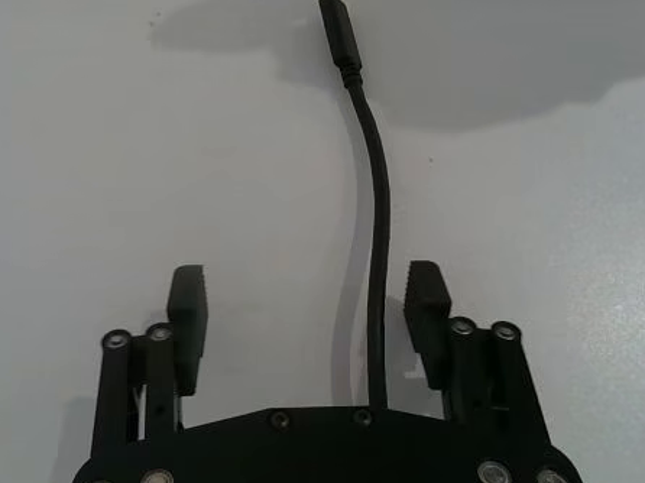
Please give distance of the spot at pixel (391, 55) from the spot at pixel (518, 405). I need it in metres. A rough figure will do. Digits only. 0.14
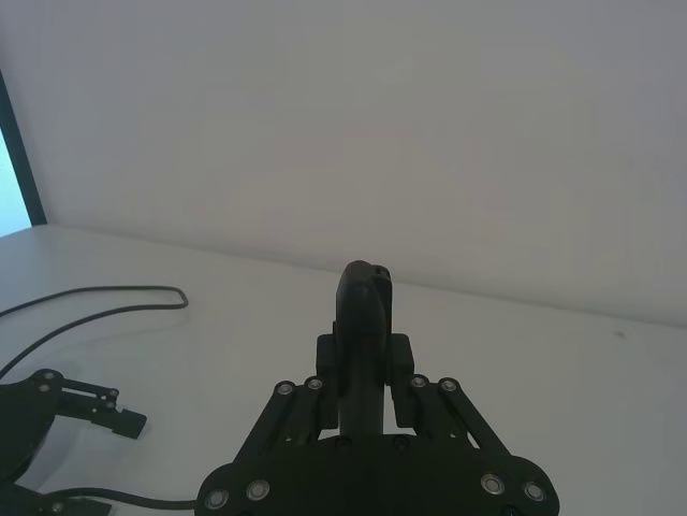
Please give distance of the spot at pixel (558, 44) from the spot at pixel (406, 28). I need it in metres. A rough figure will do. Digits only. 0.16
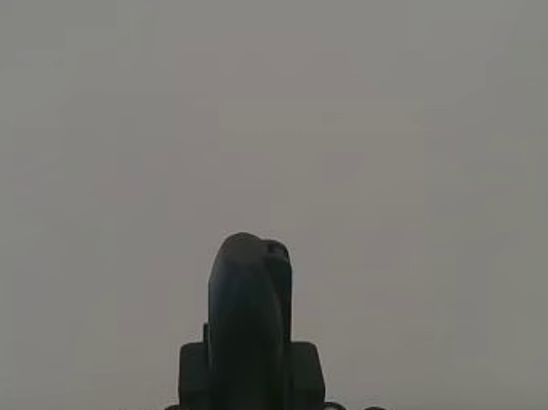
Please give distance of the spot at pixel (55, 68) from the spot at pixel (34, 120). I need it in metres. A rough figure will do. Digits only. 0.06
